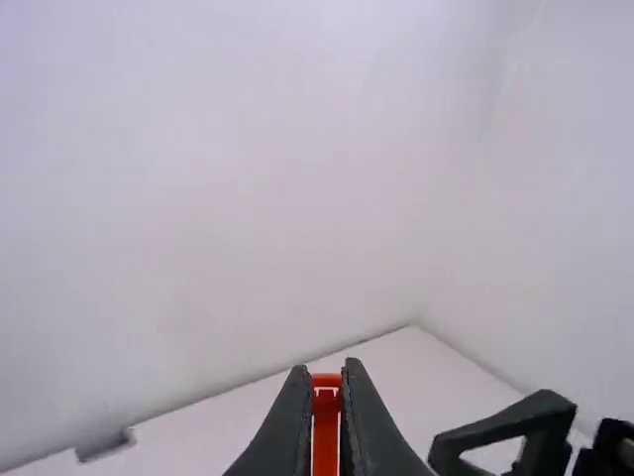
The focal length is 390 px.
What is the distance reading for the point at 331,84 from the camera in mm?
580

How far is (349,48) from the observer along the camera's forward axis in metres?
0.579

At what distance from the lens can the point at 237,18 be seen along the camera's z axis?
446 millimetres

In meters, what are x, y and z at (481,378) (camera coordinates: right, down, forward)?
(0.376, 0.328, 0.923)

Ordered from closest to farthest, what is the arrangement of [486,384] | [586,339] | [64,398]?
[64,398] → [586,339] → [486,384]

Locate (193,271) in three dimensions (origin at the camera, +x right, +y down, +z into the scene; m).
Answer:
(-0.182, 0.041, 0.533)

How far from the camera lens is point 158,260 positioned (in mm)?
489

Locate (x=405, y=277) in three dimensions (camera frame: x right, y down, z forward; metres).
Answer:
(0.202, 0.089, 0.979)

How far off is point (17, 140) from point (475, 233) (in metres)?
0.921

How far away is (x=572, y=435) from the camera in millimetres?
801

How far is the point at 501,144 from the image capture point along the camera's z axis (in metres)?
0.932

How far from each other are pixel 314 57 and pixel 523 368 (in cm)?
82.9

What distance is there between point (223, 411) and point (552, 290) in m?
0.740

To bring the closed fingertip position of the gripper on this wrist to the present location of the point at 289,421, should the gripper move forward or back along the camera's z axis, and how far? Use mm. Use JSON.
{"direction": "back", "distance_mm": 30}

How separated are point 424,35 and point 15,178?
25.53 inches

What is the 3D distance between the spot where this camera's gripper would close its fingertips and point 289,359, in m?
0.700

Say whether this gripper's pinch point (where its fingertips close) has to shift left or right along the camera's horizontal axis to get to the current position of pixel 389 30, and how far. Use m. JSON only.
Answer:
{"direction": "right", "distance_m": 0.104}

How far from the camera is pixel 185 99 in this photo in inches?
17.40

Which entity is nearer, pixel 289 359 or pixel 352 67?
pixel 352 67

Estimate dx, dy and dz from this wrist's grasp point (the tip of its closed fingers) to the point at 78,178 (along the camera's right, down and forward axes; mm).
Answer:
(-254, -100, 299)

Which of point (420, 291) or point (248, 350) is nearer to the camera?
point (248, 350)

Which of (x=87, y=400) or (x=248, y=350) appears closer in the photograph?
(x=87, y=400)

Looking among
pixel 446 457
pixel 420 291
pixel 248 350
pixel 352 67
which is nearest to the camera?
pixel 446 457

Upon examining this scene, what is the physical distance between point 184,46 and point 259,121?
0.131 metres

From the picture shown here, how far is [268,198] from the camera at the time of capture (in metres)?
0.579

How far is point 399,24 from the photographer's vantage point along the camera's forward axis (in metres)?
0.631

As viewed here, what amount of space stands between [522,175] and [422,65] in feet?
1.242
